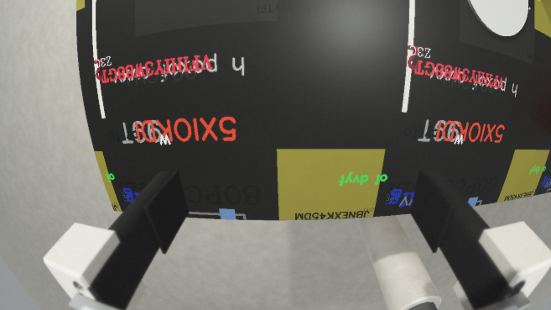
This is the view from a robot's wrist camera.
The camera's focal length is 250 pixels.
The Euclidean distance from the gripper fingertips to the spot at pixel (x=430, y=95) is 17 cm.
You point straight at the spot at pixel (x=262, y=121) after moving 3 cm left and 0 cm up.
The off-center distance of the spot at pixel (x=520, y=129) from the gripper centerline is 27 cm right.
